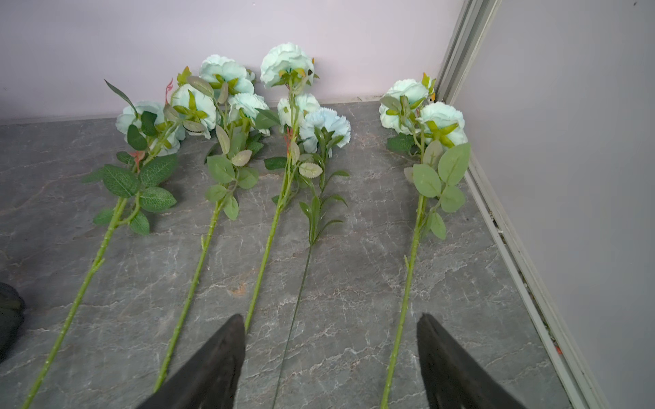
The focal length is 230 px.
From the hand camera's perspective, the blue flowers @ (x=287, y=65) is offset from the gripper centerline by 4 inches up.
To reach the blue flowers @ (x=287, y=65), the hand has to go left.
